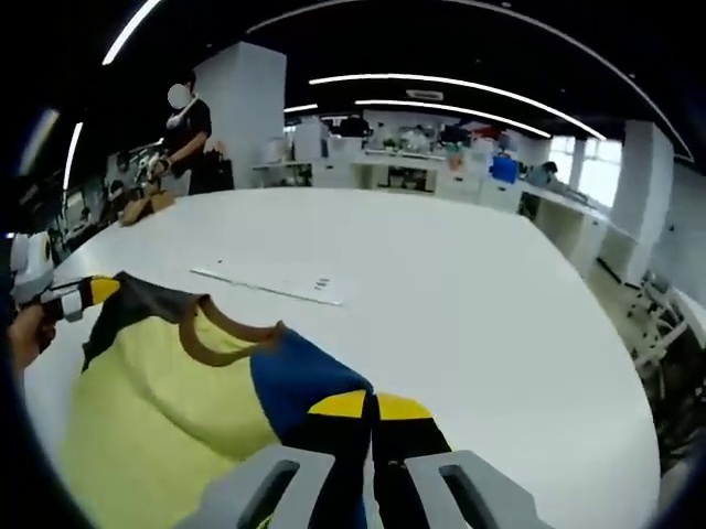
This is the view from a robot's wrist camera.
**Question:** Camera-to-pixel 408,111 range in centimeters?
**Answer:** 402.2cm.

**Question:** Could you work out the distance between pixel 193,409 and pixel 470,258 in centimeters?
**Answer:** 43.4cm.

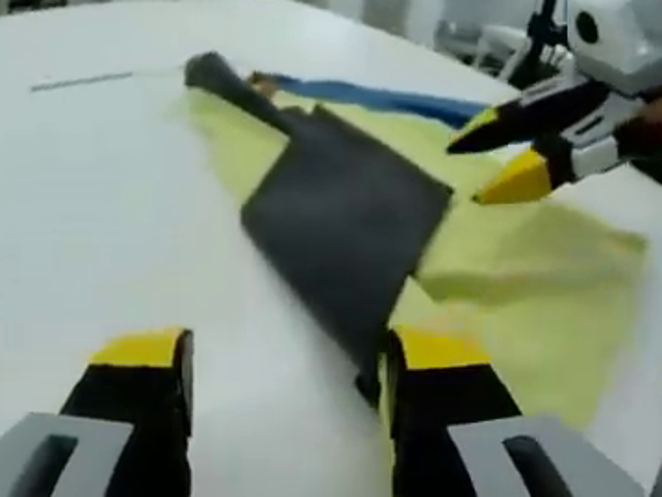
**Question:** Camera-to-pixel 340,106 range in centimeters?
**Answer:** 38.1cm.

**Question:** Could you work out the distance between pixel 71,444 and pixel 394,225 in centimeters?
**Answer:** 20.7cm.

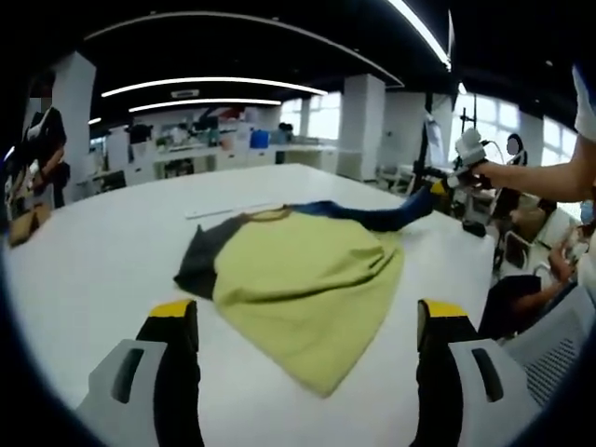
**Question:** Camera-to-pixel 265,206 range in centimeters?
**Answer:** 54.6cm.

**Question:** Could you work out the distance between pixel 399,128 and pixel 319,285 in centimeters?
**Answer:** 474.2cm.

